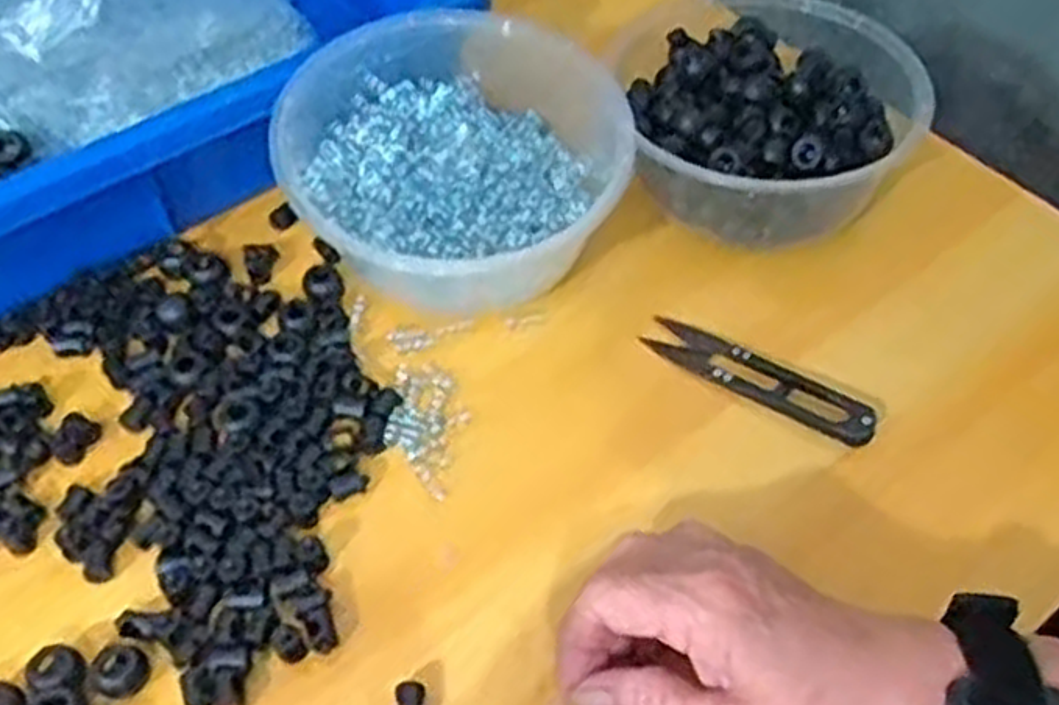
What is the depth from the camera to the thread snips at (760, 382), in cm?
44.9
